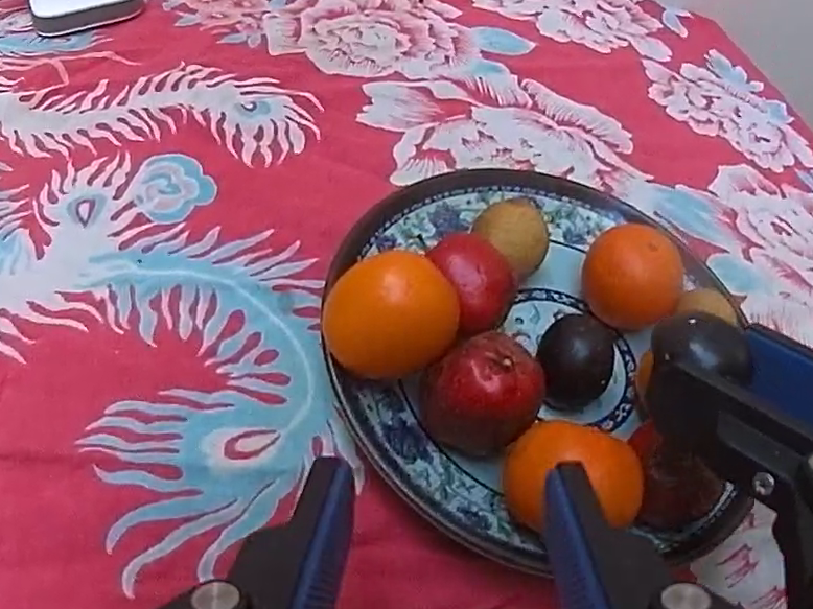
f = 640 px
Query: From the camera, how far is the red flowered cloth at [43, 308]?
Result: 16.6 cm.
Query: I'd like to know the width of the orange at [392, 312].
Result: About 3.4 cm.
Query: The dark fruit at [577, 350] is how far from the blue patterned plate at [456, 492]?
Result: Best guess: 5.2 cm.
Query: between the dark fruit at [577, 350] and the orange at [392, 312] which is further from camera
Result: I think the dark fruit.
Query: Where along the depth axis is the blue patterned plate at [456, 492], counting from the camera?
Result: It's about 15.9 cm away.
